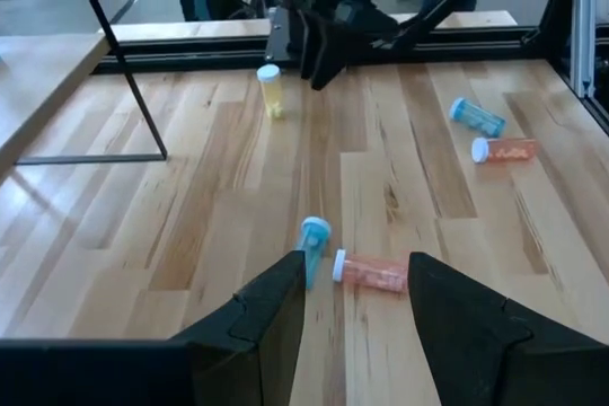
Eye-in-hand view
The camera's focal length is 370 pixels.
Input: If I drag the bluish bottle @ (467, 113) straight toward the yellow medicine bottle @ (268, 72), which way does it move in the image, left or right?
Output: left
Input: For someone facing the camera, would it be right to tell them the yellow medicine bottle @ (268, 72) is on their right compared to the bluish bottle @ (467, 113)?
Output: yes
